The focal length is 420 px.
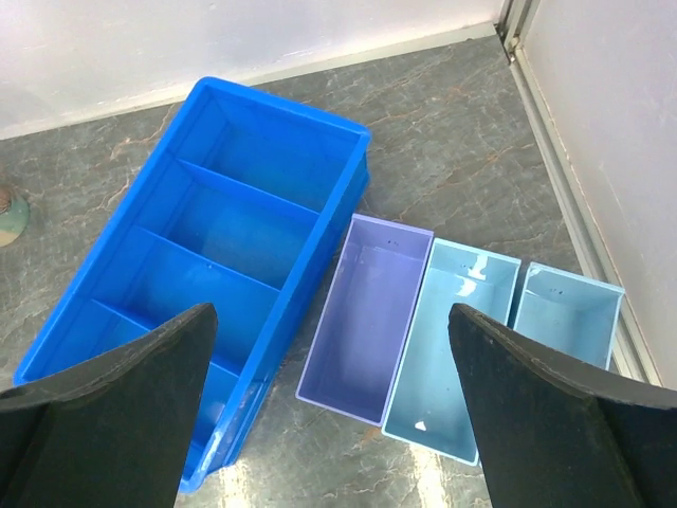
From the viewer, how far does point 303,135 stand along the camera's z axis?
443 mm

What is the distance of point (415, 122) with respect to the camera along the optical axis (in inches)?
19.10

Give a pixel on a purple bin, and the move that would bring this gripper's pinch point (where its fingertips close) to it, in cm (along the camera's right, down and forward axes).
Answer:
(365,318), offset (3.1, 4.3, 26.8)

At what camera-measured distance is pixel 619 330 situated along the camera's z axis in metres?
0.422

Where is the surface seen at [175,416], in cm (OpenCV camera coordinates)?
(-4.4, 4.4, 11.1)

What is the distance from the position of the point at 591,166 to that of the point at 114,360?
481 millimetres

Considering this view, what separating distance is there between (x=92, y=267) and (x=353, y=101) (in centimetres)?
34.1

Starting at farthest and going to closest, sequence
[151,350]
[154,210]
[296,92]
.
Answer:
1. [296,92]
2. [154,210]
3. [151,350]

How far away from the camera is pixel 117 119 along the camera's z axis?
540 mm

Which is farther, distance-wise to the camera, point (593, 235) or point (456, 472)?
point (593, 235)

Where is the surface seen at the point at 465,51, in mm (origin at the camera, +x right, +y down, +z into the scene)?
(161, -253, 510)

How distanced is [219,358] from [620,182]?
0.429m

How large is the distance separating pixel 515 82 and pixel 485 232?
19.7cm

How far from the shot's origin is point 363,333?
41.3 centimetres

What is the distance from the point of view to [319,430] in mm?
394

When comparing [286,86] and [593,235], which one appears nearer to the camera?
[593,235]

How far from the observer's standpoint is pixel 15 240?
502 millimetres

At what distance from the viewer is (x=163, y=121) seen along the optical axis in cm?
53.0
